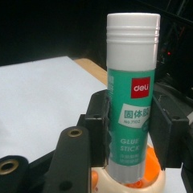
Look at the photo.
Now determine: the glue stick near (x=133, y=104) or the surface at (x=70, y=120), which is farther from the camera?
The surface at (x=70, y=120) is the farther one.
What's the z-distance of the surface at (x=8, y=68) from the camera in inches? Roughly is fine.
It's 19 inches away.
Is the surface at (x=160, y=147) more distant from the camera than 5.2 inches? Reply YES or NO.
NO
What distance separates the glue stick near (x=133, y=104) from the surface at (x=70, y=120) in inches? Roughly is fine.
About 12 inches apart.
